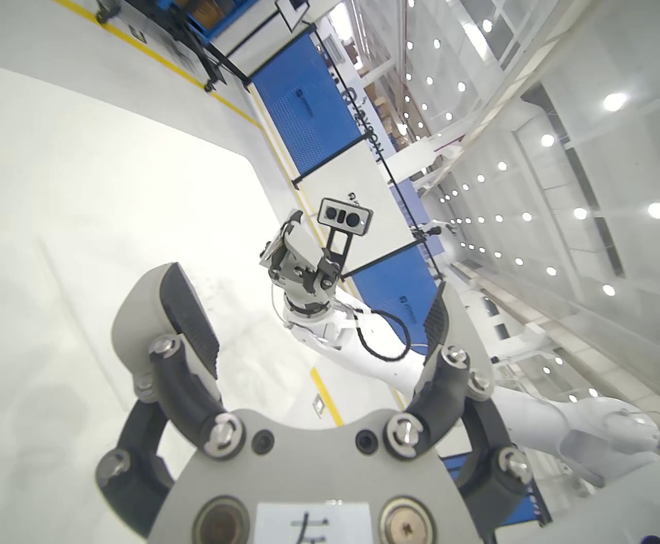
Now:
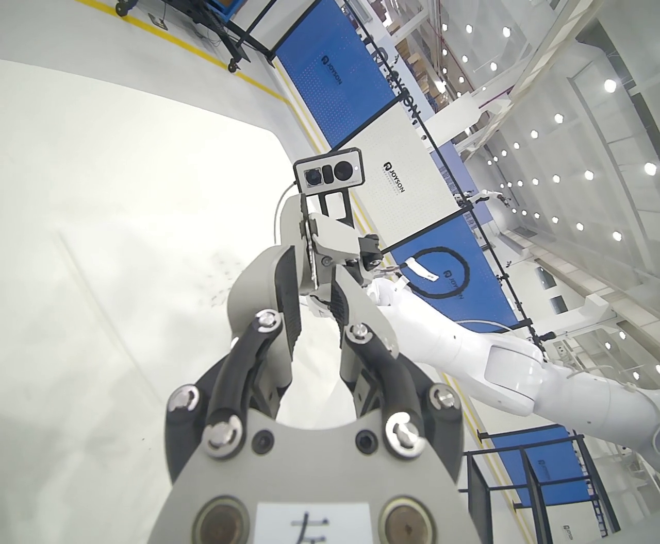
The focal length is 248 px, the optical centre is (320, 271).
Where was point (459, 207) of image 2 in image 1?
[414, 238]
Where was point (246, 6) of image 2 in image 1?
[227, 33]
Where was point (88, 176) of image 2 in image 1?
[70, 187]
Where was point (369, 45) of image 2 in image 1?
[339, 84]
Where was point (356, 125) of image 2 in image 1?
[325, 156]
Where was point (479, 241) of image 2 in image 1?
[431, 270]
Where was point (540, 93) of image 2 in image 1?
[487, 143]
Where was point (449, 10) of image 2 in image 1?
[413, 62]
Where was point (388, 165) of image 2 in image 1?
[352, 195]
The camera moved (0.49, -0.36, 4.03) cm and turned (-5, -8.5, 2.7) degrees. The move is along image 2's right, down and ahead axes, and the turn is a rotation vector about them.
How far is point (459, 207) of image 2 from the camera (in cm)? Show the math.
Same point in image 1: (414, 238)
Lens distortion: small
Corrected for the turn = (414, 238) rotated by (5, 8.5, -2.7) degrees = (459, 207)
Shift in x = 459 - 459 = 0 px, too small to triangulate
Estimated depth ≈ 259.6 cm
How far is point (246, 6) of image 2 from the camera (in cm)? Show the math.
Same point in image 1: (227, 33)
Lens distortion: too large to triangulate
Estimated depth ≈ 225.7 cm
